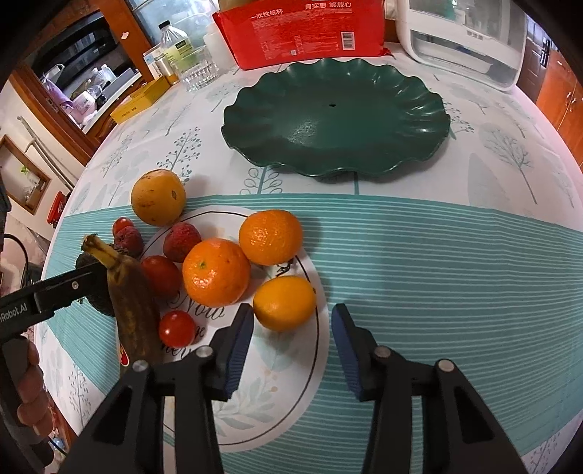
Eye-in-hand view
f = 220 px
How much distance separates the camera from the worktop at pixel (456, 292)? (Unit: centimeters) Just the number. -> 12.1
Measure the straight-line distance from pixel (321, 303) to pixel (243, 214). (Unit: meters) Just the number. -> 0.096
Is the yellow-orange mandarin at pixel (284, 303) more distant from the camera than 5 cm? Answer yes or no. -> Yes
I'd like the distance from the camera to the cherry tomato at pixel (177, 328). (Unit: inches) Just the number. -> 5.2
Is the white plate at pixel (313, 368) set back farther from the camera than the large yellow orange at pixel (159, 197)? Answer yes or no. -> No
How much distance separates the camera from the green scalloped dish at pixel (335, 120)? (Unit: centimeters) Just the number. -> 19.5
